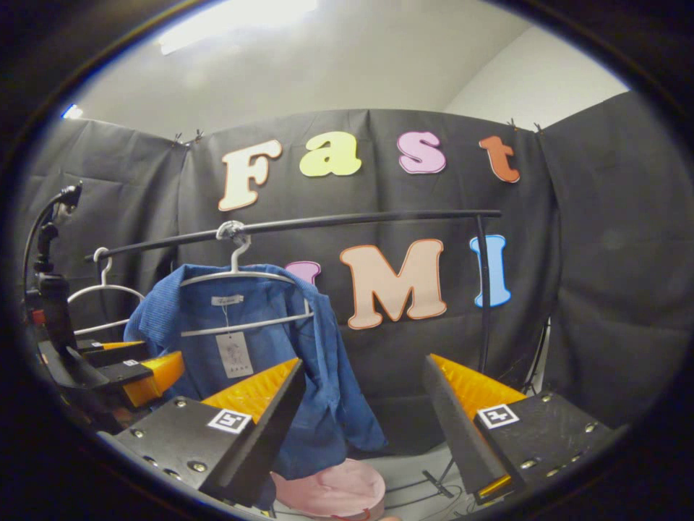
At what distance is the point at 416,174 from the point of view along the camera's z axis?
790mm

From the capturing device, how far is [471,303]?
72.6 cm

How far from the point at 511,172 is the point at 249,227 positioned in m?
1.041

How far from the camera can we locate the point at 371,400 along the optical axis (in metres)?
0.719

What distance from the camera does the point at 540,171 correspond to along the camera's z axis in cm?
74.2

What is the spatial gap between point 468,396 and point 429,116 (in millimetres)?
1164

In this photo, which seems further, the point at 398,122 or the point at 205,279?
the point at 398,122

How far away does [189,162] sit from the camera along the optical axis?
830 mm

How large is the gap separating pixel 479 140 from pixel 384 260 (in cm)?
78.4

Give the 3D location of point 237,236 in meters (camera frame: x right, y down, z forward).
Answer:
(-0.181, -0.046, 0.348)

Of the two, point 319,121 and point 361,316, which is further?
point 319,121

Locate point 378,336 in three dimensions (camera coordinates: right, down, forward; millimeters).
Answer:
(104, 294, 736)

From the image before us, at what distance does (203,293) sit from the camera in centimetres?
30.4

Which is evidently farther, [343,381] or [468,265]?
[468,265]

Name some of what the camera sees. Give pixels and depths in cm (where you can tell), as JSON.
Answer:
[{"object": "jacket", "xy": [274, 340], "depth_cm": 37.8}, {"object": "hamper", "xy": [332, 488]}]

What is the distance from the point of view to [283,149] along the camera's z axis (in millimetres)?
823

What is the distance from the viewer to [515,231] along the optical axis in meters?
0.731

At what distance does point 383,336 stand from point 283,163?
825 millimetres
